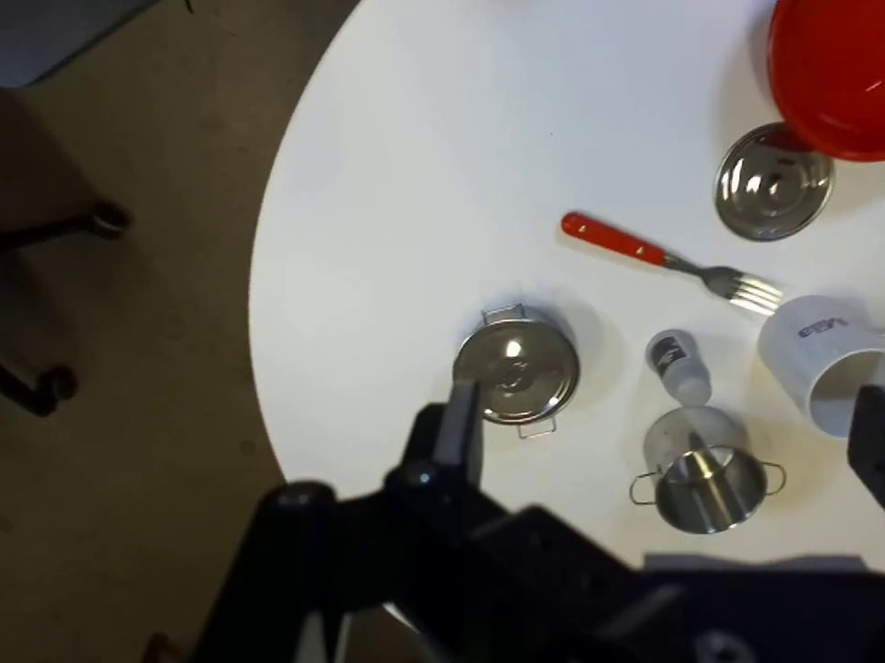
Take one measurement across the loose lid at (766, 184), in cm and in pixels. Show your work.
Physical span ≈ 9.0 cm
Edge pixels: (726, 154), (813, 220)
Span in pixels = sqrt((813 - 726)^2 + (220 - 154)^2) = 109 px
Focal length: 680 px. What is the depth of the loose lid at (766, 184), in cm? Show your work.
Depth = focal length * physical span / span in pixels = 680 * 9.0 / 109 = 56.1 cm
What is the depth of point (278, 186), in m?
0.52
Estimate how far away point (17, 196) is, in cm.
125.4
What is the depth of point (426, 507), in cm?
10.8
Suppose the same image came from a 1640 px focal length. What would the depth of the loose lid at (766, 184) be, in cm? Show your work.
Depth = focal length * physical span / span in pixels = 1640 * 9.0 / 109 = 135.4 cm
